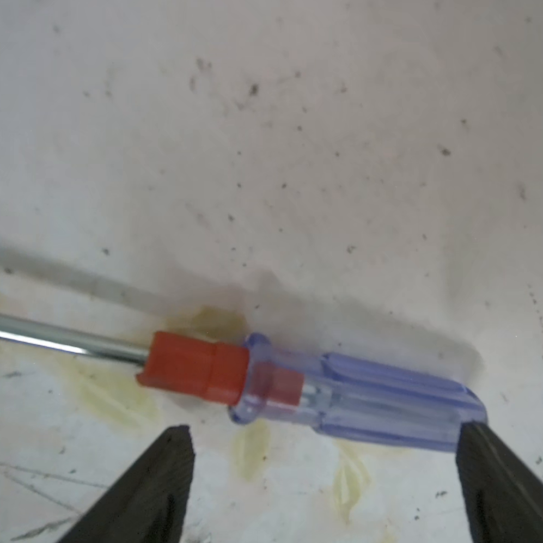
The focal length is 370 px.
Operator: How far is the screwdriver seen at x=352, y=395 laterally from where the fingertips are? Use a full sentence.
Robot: The horizontal offset in the image from the tool tip to the screwdriver seen at x=352, y=395 is 0.7 cm to the right.
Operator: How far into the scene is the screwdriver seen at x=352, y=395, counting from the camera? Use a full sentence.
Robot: The range from the camera to the screwdriver seen at x=352, y=395 is 9.4 cm.
